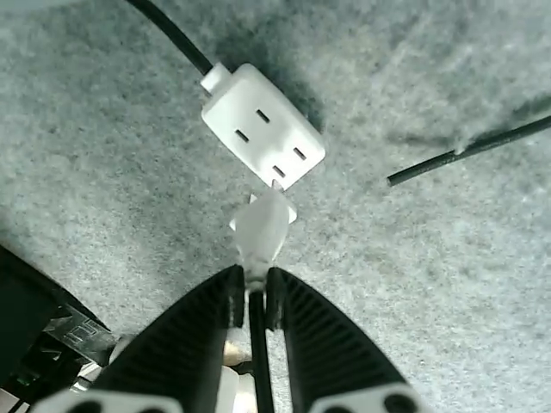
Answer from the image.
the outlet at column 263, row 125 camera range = 15.4 centimeters.
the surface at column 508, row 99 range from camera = 16.1 centimeters.
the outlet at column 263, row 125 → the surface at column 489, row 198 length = 11.4 centimeters.
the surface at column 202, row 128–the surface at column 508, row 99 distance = 13.1 centimeters.
